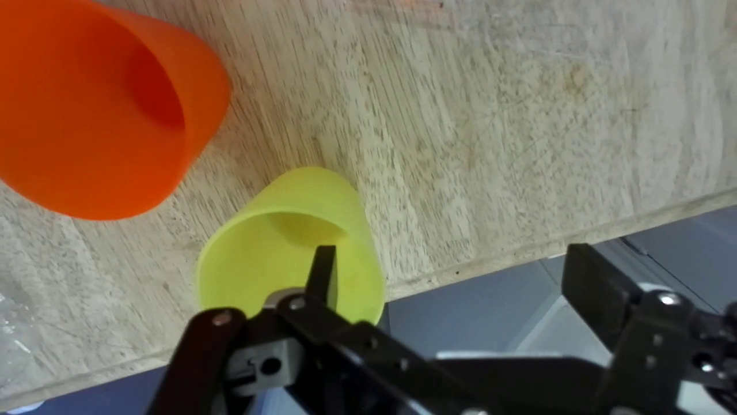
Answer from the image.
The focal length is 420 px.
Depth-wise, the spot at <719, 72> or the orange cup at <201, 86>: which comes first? the orange cup at <201, 86>
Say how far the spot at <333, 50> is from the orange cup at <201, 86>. 7.5 centimeters
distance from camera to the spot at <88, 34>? 17.3 centimeters
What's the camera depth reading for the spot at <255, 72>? 21.6 centimeters
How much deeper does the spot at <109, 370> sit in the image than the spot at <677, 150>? 5.9 centimeters
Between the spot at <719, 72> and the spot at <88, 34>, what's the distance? 29.8 centimeters
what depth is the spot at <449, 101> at 22.2 centimeters
